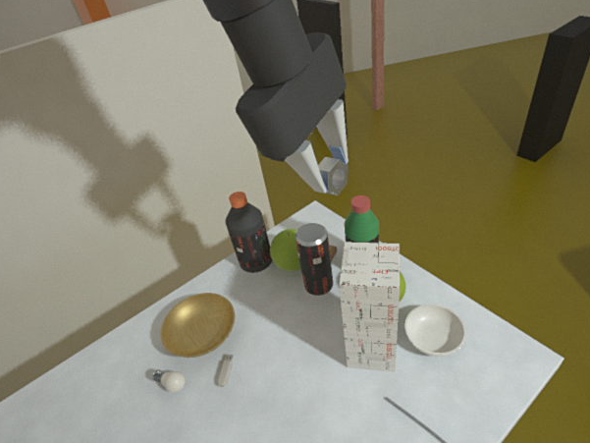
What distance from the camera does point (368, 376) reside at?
23.35 inches

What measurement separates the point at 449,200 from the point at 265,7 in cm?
177.7

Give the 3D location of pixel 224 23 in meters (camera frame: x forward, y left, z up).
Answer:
(0.331, 0.058, 0.162)

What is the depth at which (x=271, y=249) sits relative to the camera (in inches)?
29.29

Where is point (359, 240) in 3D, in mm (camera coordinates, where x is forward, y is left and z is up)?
(666, -108, -31)

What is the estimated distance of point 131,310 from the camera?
1033 mm

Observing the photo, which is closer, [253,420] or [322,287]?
[253,420]

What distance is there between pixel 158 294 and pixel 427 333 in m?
0.72

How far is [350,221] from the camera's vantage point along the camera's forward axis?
0.66 m

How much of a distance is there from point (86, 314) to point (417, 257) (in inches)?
48.89

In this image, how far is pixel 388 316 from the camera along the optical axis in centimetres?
50.4

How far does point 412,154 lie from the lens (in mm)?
2246

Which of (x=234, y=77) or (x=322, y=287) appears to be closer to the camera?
(x=322, y=287)

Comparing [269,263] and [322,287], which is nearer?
[322,287]

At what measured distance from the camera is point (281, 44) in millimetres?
336

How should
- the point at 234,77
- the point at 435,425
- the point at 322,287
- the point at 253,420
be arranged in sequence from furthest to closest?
the point at 234,77 → the point at 322,287 → the point at 253,420 → the point at 435,425

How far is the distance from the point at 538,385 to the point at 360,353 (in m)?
0.25

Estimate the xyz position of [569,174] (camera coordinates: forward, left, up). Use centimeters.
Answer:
(194.0, -134.3, 23.0)

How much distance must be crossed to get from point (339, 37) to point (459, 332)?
1.84 m

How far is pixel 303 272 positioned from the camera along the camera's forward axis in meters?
0.69

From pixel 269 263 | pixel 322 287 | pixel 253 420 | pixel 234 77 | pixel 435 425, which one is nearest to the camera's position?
pixel 435 425

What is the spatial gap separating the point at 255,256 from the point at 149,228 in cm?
34.3

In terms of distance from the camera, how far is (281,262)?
2.399 feet
